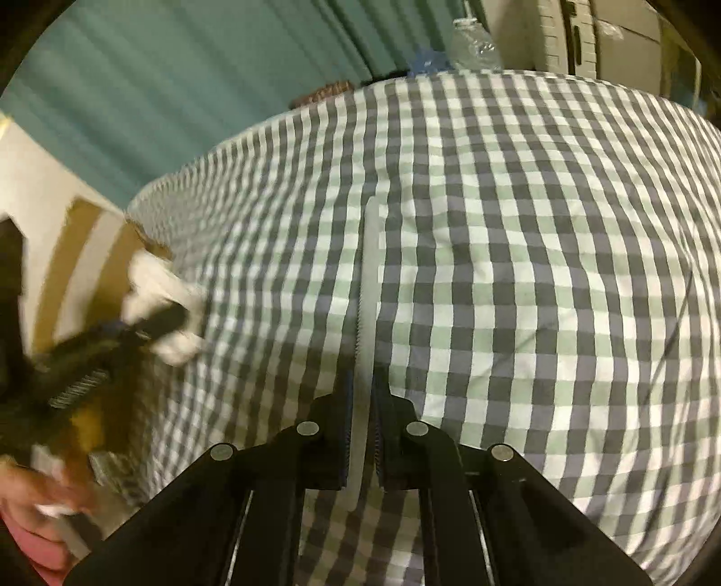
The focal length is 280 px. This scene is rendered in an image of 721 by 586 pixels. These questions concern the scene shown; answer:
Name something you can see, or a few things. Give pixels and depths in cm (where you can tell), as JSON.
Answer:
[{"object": "thin pale comb", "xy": [371, 280], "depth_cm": 16.6}, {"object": "box", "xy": [95, 253]}, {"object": "cloth", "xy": [149, 289]}, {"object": "cover", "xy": [541, 271], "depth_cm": 12.3}]

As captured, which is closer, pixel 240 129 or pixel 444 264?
pixel 444 264

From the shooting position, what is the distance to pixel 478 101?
0.539 ft

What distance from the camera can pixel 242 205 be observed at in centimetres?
26.2

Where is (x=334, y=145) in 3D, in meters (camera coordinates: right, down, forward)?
(-0.023, -0.139, 0.218)

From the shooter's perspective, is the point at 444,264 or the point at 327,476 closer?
the point at 327,476

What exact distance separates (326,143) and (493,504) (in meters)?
0.27

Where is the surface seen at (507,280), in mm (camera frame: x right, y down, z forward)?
(76, -12, 130)

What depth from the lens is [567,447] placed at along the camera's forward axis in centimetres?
8.8

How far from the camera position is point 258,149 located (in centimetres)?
27.3

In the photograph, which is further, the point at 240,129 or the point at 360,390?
the point at 240,129

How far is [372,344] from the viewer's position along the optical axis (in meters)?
0.15

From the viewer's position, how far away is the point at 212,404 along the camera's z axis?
0.623 ft

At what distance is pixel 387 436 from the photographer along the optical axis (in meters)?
0.08

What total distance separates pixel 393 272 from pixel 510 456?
12.0 centimetres

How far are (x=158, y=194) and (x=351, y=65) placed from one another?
1544mm

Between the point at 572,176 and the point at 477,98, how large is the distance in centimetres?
10.1

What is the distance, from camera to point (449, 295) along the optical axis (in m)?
0.14
